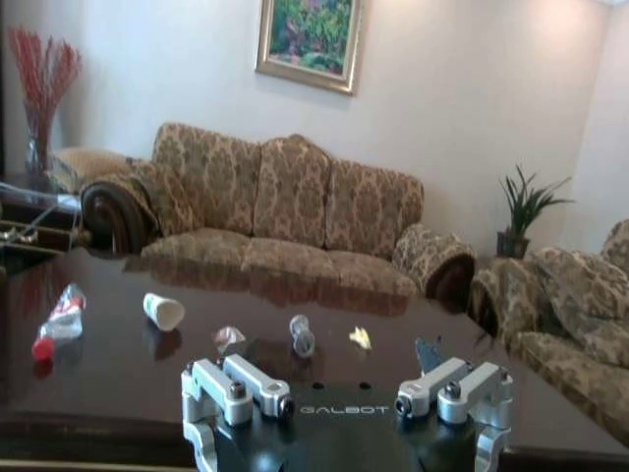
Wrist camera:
Query: The spot at column 303, row 345 nearer to the lens than the spot at column 399, row 20?
Result: yes
Query: Do you think the spot at column 415, row 213 or the spot at column 459, row 341 is closer to the camera? Reply in plain English.
Result: The spot at column 459, row 341.
Query: What's the depth to the spot at column 497, row 205, in metres? Reply in plain English.
Result: Its depth is about 2.90 m.
Query: How far from the spot at column 415, row 213 is the spot at column 183, row 100, in metres? Reply in plain English.
Result: The distance is about 1.94 m.
Query: Estimate the distance from the camera to the spot at column 377, row 206. [metres] Reply in plain English.
Result: About 2.44 m.
